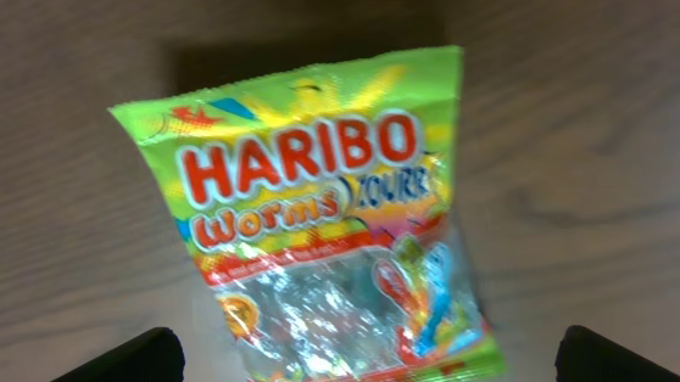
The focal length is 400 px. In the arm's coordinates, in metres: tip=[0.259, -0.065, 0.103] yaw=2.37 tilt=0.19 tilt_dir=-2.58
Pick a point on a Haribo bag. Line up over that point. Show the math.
Haribo bag: at (300, 157)
Going straight down, the gripper lands at: (355, 241)
Gap right in the image ≈ -0.024 m
Gap up in the image ≈ 0.038 m
Image right, in the arm's axes = (cos(yaw), sin(yaw)) = (cos(2.37), sin(2.37)) = (-0.717, 0.697)
Image up, in the arm's axes = (-sin(yaw), cos(yaw)) = (-0.697, -0.717)
Move = gap right × image right + gap up × image up = -0.024 × (-0.717, 0.697) + 0.038 × (-0.697, -0.717) = (-0.009, -0.044) m
New position = tip + move = (0.259, -0.065) + (-0.009, -0.044) = (0.250, -0.109) m
Distance to move = √((-0.009)² + (-0.044)²) = 0.045 m
Lined up already (within 0.02 m)? 0.045 ≥ 0.02, so no
